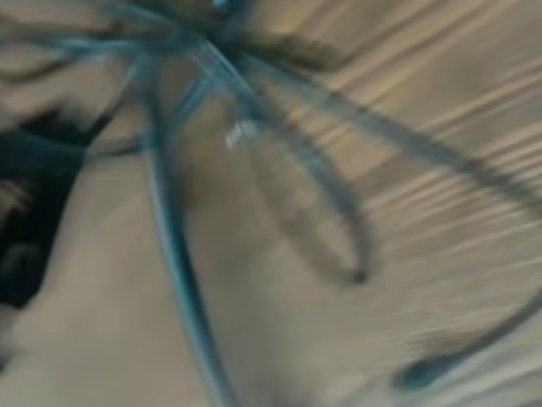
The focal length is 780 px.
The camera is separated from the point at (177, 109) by 0.428 m.
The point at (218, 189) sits 0.431 m from the camera.
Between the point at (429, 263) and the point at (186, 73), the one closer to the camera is the point at (429, 263).
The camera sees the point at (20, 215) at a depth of 0.347 m.
